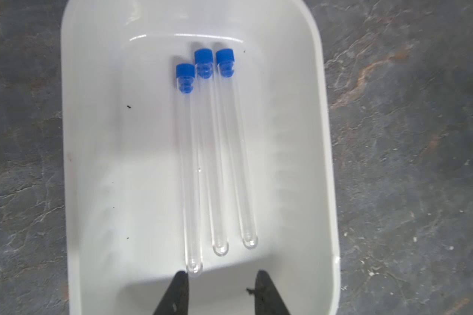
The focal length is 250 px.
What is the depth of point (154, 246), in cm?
19.7
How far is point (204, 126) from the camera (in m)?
0.212
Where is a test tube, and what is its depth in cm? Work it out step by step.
Position in the image: (227, 88)
Edges: (222, 49), (248, 248)
Apparent span = √((248 - 222)² + (248 - 49)²) = 201 px
Actual span ≈ 15.9 cm
Depth = focal length · actual span / apparent span = 250 · 15.9 / 201 = 19.8 cm
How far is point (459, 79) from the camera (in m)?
0.298
